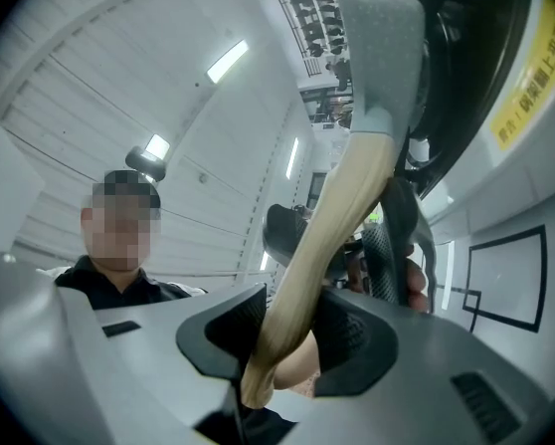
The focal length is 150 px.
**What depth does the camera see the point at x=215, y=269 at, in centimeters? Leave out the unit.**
250.8

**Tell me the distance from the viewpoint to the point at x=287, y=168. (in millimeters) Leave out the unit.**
3761

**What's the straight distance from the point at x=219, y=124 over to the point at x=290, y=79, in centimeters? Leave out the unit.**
320.0

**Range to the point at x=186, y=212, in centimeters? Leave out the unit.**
193.1

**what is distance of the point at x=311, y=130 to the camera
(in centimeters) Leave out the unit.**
446.3

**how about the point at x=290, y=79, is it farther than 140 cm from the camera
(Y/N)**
Y

